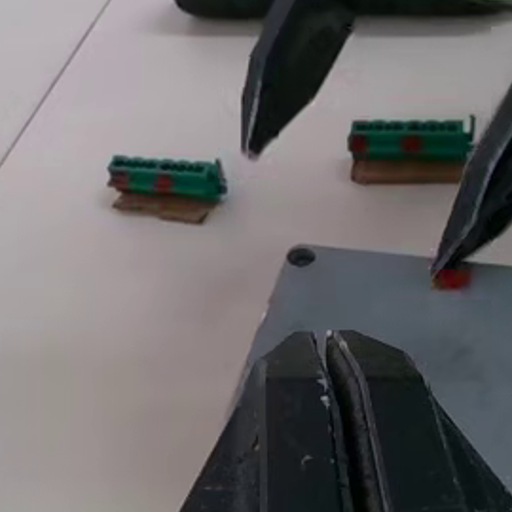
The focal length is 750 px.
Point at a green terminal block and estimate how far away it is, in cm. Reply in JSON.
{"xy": [200, 181], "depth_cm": 27.1}
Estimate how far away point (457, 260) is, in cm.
16.2
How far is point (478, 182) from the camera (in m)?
0.162
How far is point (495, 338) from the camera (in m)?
0.160
